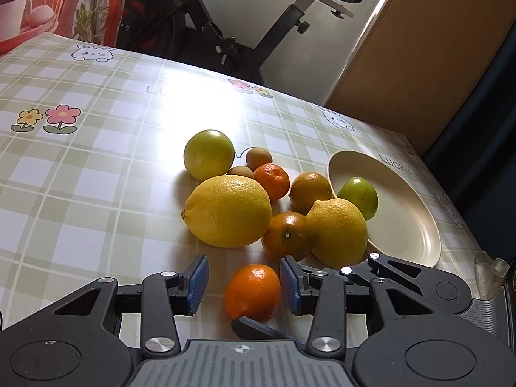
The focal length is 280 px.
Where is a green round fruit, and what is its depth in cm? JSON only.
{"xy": [209, 155], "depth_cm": 24.5}
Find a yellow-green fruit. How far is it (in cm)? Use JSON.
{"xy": [228, 209], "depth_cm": 19.5}
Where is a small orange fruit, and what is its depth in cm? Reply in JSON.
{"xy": [251, 295], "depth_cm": 16.7}
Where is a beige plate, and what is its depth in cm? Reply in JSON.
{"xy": [402, 230], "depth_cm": 33.9}
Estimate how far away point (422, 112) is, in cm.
62.7
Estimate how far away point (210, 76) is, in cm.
45.2
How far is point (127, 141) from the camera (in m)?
0.269
